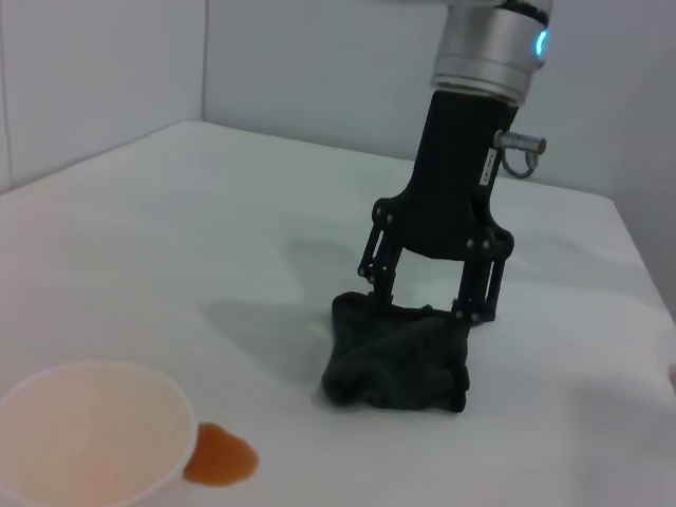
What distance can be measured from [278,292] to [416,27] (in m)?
0.48

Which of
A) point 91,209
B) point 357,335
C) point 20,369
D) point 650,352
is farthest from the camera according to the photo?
point 91,209

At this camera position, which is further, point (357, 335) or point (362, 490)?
point (357, 335)

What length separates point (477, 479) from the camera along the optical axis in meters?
0.34

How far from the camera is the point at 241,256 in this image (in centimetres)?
54.1

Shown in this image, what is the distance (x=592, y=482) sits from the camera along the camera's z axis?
0.35 meters

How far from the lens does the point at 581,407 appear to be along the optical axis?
40.7 centimetres

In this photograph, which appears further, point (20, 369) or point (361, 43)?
point (361, 43)

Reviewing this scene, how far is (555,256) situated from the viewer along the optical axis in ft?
2.08

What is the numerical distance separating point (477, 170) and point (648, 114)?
549 millimetres

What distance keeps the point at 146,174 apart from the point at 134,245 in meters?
0.18

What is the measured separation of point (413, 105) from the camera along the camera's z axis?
0.86m

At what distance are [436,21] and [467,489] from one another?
640mm

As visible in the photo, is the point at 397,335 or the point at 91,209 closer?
the point at 397,335

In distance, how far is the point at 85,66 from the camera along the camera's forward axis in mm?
663

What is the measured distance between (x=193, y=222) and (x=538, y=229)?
36.6 cm

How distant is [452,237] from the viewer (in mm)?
361

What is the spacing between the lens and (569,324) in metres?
0.51

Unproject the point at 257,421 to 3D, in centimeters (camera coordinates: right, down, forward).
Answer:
(-4.0, 9.1, 35.3)

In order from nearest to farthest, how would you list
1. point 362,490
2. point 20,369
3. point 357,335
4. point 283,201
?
point 362,490, point 20,369, point 357,335, point 283,201

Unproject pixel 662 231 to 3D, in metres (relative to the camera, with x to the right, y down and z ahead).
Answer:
(0.428, -0.032, 0.839)

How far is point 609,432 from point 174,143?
2.013 feet

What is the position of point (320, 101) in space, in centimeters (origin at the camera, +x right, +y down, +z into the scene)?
(-1.5, -21.6, 89.5)
